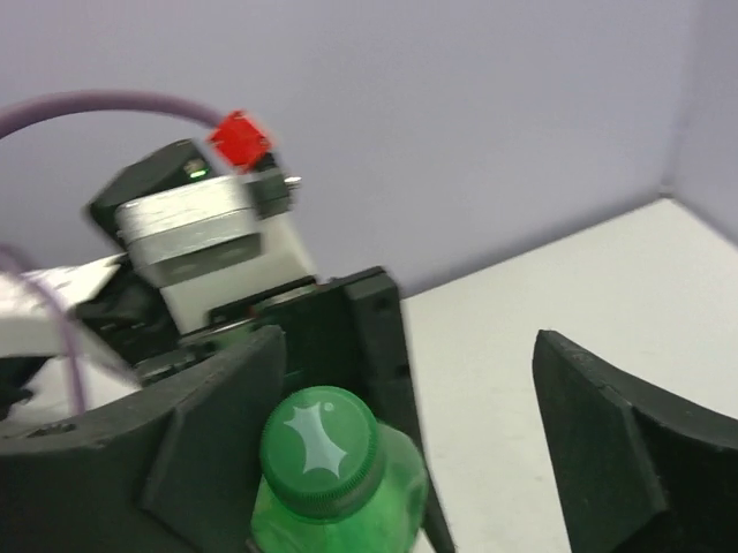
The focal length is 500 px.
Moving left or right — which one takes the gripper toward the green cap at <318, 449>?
Left.

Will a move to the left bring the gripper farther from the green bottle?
No.

